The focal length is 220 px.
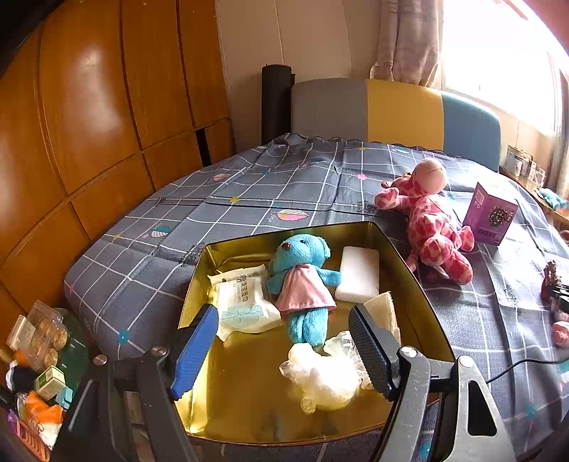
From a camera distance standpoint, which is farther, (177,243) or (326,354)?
(177,243)

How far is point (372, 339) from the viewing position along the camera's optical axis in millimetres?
81

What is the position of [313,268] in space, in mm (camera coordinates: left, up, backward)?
(-38, -25, -271)

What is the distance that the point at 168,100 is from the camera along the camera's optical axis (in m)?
0.754

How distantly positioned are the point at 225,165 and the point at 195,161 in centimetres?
40.3

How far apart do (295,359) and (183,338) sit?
13.8 cm

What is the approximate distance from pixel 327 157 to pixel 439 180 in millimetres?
451

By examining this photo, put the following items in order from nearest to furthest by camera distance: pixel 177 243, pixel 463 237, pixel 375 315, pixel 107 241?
pixel 375 315 → pixel 463 237 → pixel 177 243 → pixel 107 241

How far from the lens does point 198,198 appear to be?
0.587 metres

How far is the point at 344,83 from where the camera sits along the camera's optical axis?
0.790 meters

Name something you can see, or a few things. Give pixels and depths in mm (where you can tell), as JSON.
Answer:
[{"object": "white wipes packet", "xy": [242, 302], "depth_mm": 261}, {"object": "crumpled clear plastic glove", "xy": [324, 377]}, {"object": "pale cloth", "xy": [382, 309], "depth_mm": 221}, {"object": "blue teddy bear", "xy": [302, 281], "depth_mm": 260}, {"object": "white block", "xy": [357, 274], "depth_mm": 285}, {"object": "gold tin", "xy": [402, 263], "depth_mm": 250}]

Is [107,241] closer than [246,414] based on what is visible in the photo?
No

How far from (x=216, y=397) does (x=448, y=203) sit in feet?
2.259

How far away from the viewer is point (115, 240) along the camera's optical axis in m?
0.484

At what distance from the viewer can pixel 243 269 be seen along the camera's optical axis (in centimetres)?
30.0

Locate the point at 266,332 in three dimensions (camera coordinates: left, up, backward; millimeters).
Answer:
(20, -105, -259)

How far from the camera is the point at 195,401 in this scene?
0.615 ft

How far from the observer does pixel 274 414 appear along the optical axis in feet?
0.584
